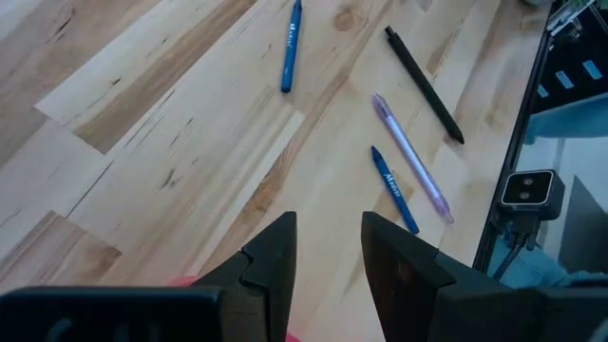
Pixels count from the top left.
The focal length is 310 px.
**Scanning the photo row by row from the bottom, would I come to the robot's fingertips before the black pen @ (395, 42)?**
Yes

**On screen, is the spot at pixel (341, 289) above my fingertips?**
No

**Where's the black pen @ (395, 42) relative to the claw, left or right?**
Right

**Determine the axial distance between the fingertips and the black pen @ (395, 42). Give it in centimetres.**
23.7 cm

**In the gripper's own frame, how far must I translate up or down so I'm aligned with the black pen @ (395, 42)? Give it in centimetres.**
7.5 cm up

